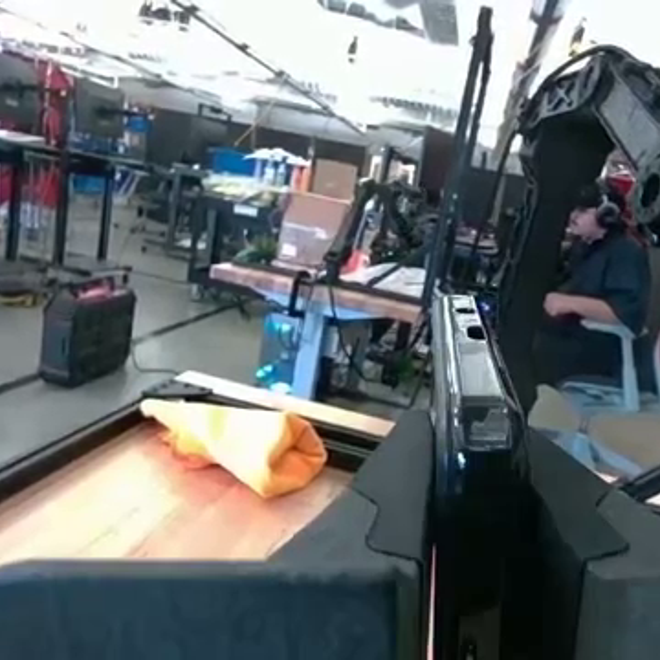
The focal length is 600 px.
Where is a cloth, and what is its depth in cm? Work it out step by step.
Position in the image: (263, 442)
Opposite edges: (169, 443), (325, 460)
Apparent size = sqrt((325 - 169)**2 + (460 - 443)**2) = 157 px
Physical size ~ 16.3 cm
Distance from the camera = focal length * physical size / apparent size = 600 * 16.3 / 157 = 62.3 cm
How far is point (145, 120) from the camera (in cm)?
468.9
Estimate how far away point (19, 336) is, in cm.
330.7
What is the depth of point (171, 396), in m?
0.71
